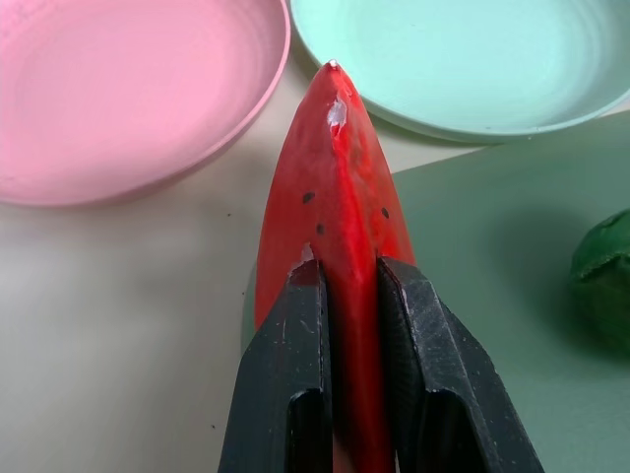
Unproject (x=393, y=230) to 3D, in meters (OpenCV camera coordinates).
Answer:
(0.020, -0.002, 0.100)

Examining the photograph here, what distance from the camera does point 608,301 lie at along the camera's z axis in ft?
0.439

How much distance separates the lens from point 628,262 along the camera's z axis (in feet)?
0.400

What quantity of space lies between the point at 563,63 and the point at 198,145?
8.76 inches

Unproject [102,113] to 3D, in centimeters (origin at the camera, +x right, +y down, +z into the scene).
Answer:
(-12.3, -7.2, 22.2)

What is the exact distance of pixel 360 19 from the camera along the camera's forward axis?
9.86 inches

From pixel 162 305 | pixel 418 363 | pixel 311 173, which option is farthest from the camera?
pixel 162 305

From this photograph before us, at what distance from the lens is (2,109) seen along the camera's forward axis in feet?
0.727

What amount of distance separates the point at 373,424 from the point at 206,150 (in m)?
0.162

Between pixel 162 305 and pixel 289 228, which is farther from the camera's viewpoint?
pixel 162 305

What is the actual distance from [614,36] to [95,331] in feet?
1.079

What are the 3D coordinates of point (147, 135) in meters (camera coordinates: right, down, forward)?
(-0.092, -0.057, 0.213)

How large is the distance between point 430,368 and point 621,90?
0.225 metres

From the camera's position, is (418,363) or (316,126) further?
(316,126)

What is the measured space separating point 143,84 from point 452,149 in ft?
0.602

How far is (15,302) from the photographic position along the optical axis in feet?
0.601

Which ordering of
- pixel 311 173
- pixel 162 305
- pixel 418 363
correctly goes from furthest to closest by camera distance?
pixel 162 305 > pixel 311 173 > pixel 418 363

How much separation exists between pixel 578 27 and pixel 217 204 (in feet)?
0.821

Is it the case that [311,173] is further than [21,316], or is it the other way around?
[21,316]

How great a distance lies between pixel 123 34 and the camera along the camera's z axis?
0.811ft

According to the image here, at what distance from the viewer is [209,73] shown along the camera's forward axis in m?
0.232

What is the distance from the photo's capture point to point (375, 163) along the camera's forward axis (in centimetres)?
10.2

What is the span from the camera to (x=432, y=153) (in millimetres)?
210
